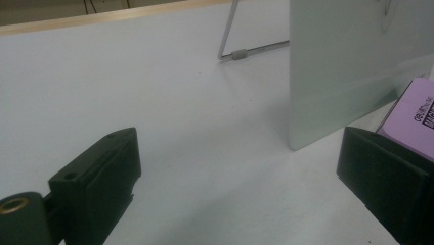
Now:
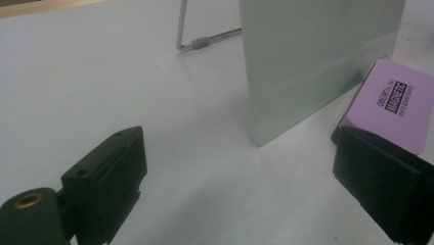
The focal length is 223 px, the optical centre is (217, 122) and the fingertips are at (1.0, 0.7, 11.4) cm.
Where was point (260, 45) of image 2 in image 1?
[305, 55]
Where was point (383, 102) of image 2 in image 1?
[421, 117]
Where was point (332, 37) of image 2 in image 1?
[370, 53]
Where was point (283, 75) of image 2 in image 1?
[322, 84]
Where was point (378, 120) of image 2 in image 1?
[415, 134]
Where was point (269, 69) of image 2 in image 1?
[311, 78]
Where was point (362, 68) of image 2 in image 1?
[397, 87]
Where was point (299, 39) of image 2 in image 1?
[340, 52]
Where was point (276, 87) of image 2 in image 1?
[316, 95]
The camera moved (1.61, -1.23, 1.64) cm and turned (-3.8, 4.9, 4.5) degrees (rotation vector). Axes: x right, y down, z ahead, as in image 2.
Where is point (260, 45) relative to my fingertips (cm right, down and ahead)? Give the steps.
In image 1: (305, 55)
Lens distortion: small, but there's too little parallax to triangulate reliably
Depth by eye ≈ 13.3 cm
Right of the camera = (x - centre x) * depth / focal length = (260 - 217) * 13.3 / 223 = 2.6 cm
Down from the camera = (y - centre y) * depth / focal length = (45 - 122) * 13.3 / 223 = -4.6 cm
Offset = (right, down, depth) - fingertips = (2.6, -4.6, 13.3) - (1.0, 0.7, 11.4) = (1.6, -5.3, 1.9) cm
Between the fingers? no
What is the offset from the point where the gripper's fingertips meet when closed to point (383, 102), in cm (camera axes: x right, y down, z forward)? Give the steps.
In image 1: (421, 117)
Lens distortion: small
Corrected for the turn = (421, 117) rotated by (3.8, -4.9, -4.5) degrees = (388, 89)
Shift in y = 89 - 102 = -13 px
Pixels from centre = 89 - 122 = -33 px
Depth = (focal length * move down - pixels from centre * move ahead) / shift = (223 * (-1.23) - (-33) * 1.64) / (-13) = (-274.29 - (-54.12)) / (-13) = -220.17 / (-13) = 16.9 cm
Right of the camera ≈ 12.8 cm
Down from the camera ≈ -1.6 cm
Offset = (right, down, depth) - fingertips = (12.8, -1.6, 16.9) - (1.0, 0.7, 11.4) = (11.8, -2.3, 5.5) cm
Between the fingers? no
